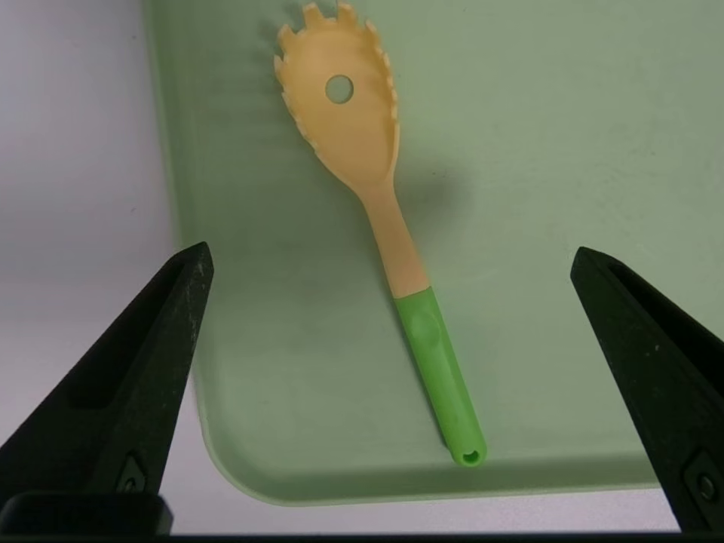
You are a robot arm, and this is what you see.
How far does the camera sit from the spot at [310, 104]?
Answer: 16.7cm
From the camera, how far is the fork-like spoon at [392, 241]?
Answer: 17.2cm
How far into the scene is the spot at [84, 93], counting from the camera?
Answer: 17.5cm
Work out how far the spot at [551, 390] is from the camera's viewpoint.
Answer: 19.7cm
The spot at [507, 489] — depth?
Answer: 19.9cm
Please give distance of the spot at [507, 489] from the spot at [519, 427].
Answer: 2.6cm
